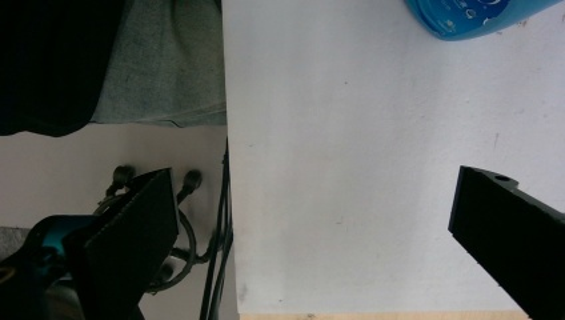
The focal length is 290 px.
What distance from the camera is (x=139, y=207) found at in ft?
0.248

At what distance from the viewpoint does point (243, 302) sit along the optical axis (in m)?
0.288

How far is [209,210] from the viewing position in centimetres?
95.2

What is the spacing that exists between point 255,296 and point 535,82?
0.317 meters

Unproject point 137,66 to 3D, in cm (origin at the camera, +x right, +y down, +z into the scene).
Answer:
(-15.0, -9.7, 30.0)

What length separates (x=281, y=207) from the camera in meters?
0.265

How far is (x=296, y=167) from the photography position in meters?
0.257

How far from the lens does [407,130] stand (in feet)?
0.822

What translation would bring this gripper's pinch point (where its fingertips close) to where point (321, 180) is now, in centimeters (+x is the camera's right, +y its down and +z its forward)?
(2.7, 1.2, 14.8)

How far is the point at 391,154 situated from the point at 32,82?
332 millimetres

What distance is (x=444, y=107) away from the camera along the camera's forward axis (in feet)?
0.810

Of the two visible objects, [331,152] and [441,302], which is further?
[441,302]

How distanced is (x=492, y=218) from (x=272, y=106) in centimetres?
18.8

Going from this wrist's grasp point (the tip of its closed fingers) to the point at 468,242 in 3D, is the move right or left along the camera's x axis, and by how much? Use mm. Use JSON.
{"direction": "right", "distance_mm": 49}

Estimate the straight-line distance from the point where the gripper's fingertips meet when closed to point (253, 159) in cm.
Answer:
14.7

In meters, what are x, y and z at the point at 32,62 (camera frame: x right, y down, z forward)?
(-0.222, -0.086, 0.255)

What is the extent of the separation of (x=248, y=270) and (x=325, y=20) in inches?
9.18

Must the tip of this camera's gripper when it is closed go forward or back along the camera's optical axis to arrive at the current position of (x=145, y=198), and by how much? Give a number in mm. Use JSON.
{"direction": "back", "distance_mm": 33}

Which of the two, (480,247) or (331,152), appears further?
(331,152)

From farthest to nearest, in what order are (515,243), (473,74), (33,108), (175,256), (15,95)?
1. (175,256)
2. (33,108)
3. (15,95)
4. (473,74)
5. (515,243)

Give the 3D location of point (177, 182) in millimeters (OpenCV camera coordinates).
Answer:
(-336, 73, 934)

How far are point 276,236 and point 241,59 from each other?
161mm

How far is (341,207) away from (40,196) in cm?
108.9

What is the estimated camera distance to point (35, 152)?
91.5 cm

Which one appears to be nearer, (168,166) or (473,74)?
(473,74)

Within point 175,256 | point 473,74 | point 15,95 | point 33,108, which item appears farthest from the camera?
point 175,256

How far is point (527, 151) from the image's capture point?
25.7 cm
